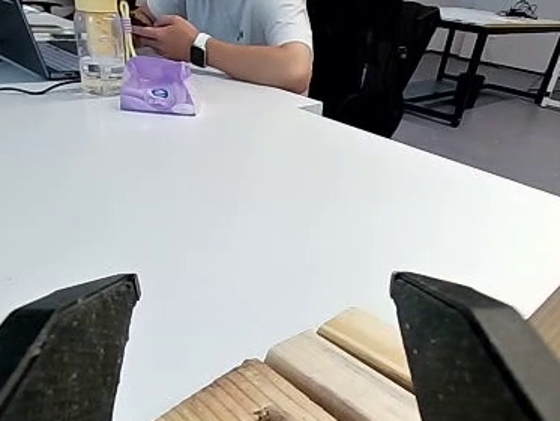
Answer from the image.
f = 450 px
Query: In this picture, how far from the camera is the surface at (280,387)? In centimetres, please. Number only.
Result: 22.3
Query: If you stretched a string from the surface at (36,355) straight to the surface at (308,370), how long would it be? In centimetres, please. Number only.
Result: 19.3
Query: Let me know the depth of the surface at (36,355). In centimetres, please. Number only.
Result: 5.8
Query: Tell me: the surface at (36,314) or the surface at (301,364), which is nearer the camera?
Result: surface at (36,314)
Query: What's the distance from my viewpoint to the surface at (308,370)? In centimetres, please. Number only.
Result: 23.4
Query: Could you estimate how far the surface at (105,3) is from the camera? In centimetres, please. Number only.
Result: 72.3
